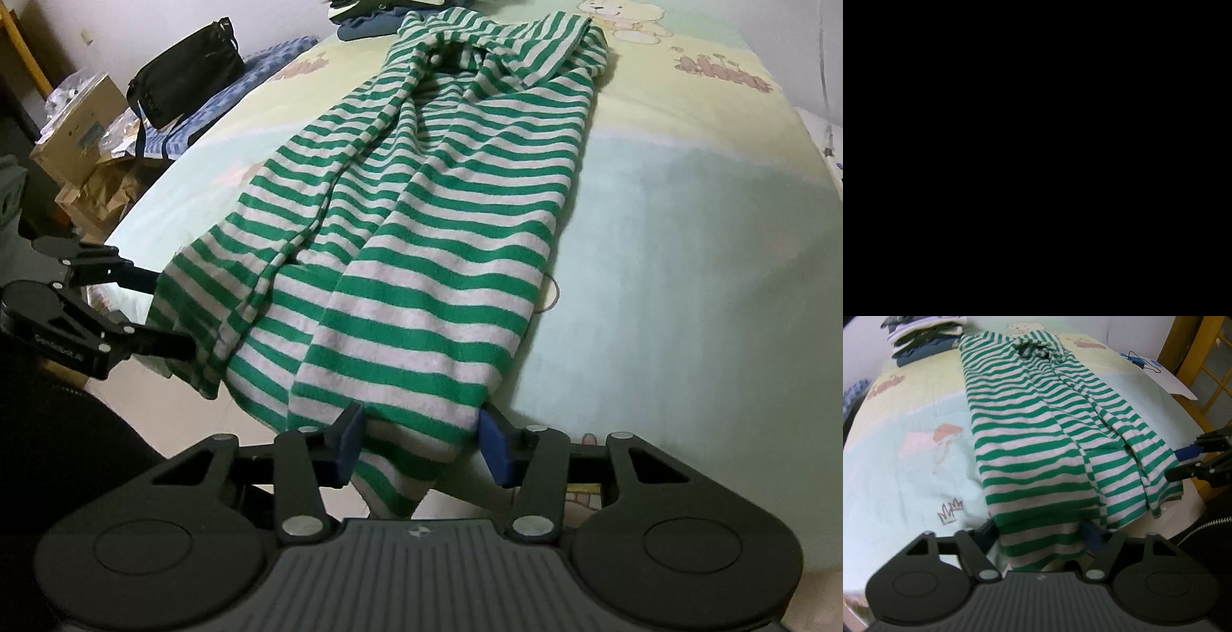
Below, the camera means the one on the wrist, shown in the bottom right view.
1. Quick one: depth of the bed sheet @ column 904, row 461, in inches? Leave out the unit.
6.9
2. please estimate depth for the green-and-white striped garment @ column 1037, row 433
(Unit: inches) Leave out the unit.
8.0
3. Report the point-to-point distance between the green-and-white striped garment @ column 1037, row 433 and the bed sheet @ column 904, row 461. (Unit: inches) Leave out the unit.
6.8
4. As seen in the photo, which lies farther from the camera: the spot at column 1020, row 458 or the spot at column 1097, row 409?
spot at column 1097, row 409
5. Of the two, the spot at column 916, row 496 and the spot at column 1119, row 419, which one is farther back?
spot at column 1119, row 419
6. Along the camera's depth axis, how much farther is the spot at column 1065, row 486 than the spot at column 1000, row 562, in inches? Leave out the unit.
1.2
